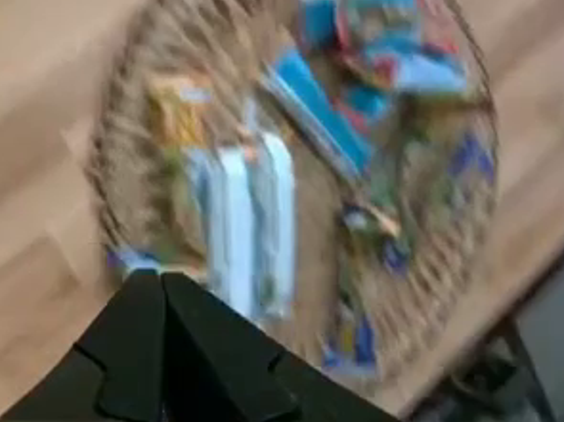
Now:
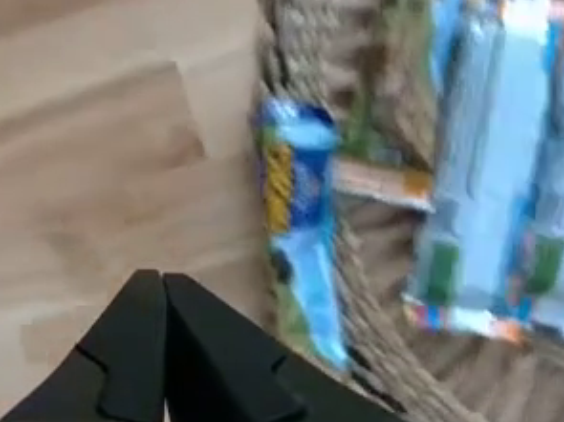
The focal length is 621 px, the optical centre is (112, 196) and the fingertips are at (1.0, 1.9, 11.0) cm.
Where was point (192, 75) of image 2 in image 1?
[61, 238]
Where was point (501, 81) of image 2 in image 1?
[229, 197]
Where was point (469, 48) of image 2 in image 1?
[210, 185]
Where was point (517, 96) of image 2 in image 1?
[237, 205]
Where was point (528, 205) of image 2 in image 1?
[256, 262]
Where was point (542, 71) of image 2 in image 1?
[245, 189]
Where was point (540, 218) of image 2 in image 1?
[263, 268]
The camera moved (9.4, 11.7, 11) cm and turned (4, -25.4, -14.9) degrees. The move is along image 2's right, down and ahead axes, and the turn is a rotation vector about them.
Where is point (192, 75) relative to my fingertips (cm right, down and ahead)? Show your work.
Match in image 1: (61, 238)
Lens distortion: small
With the camera's turn undone = (61, 238) rotated by (-4, 25.4, 14.9) degrees = (328, 308)
Parallax in y = 308 - 75 = 233 px
Pixels from centre = 308 - 196 = 112 px
Depth = (focal length × move down - pixels from centre × move ahead) / parallax = (621 × 11.7 - 112 × 11) / 233 = (7265.7 - 1232) / 233 = 6033.7 / 233 = 25.9 cm
Right of the camera = (x - centre x) × depth / focal length = (192 - 112) × 25.9 / 621 = 3.3 cm
Down from the camera = (y - centre y) × depth / focal length = (75 - 196) × 25.9 / 621 = -5.0 cm
Offset = (right, down, depth) - fingertips = (3.3, -5.0, 25.9) - (1.0, 1.9, 11.0) = (2.3, -6.9, 14.9) cm
Would the fingertips close on that exact spot? no
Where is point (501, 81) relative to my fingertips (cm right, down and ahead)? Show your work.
Match in image 1: (229, 197)
Lens distortion: small
With the camera's turn undone = (229, 197) rotated by (-4, 25.4, 14.9) degrees = (550, 324)
Parallax in y = 324 - 81 = 243 px
Pixels from centre = 324 - 196 = 128 px
Depth = (focal length × move down - pixels from centre × move ahead) / parallax = (621 × 11.7 - 128 × 11) / 243 = (7265.7 - 1408) / 243 = 5857.7 / 243 = 24.1 cm
Right of the camera ≈ 15.3 cm
Down from the camera ≈ -4.5 cm
Offset = (right, down, depth) - fingertips = (15.3, -4.5, 24.1) - (1.0, 1.9, 11.0) = (14.3, -6.4, 13.1) cm
Would the fingertips close on that exact spot? no
